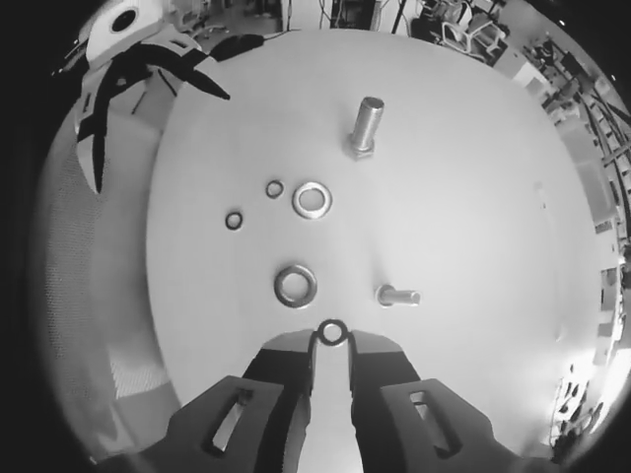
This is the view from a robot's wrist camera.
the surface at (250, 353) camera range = 152 millimetres.
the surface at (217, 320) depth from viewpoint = 157 millimetres.
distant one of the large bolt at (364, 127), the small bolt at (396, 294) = The large bolt.
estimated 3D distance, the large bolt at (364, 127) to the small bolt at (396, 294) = 136 millimetres.
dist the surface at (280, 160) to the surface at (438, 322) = 218 millimetres.
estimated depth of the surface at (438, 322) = 164 millimetres.
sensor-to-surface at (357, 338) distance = 95 millimetres.
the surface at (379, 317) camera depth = 164 millimetres.
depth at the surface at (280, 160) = 194 millimetres.
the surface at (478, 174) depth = 206 millimetres.
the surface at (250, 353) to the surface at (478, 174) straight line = 322 millimetres.
